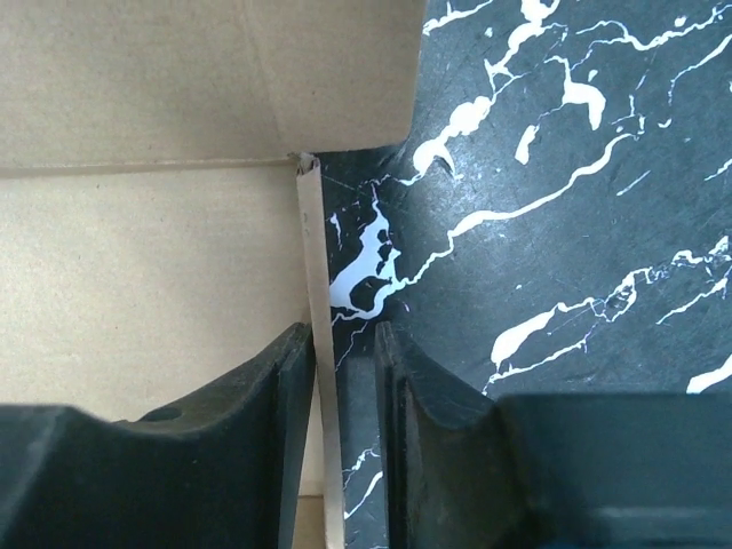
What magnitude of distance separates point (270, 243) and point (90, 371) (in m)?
0.08

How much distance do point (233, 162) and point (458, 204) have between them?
0.07 m

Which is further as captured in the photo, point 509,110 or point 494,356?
point 494,356

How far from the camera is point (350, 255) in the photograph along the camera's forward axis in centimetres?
14.7

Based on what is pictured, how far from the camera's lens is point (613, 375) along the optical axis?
160 millimetres

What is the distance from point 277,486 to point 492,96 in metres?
0.12

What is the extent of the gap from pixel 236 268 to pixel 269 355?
0.144ft

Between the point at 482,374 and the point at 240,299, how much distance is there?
0.289 ft

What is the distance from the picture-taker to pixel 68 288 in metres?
0.15

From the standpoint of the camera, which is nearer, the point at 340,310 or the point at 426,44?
the point at 426,44

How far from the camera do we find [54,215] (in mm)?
140

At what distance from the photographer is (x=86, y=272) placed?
5.72 inches

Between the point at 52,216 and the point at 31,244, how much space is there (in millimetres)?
12

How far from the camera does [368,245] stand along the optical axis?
0.15 meters

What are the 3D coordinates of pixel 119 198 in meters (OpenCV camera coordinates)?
(-0.077, -0.025, 0.138)

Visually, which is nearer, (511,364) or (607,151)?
(607,151)

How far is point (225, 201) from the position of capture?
139 millimetres

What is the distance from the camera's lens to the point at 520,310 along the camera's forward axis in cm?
15.2

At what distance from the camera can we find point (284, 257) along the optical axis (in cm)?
14.5

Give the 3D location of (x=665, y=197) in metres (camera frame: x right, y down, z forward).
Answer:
(0.093, -0.025, 0.139)

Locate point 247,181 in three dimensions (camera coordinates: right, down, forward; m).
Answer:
(-0.036, -0.030, 0.137)
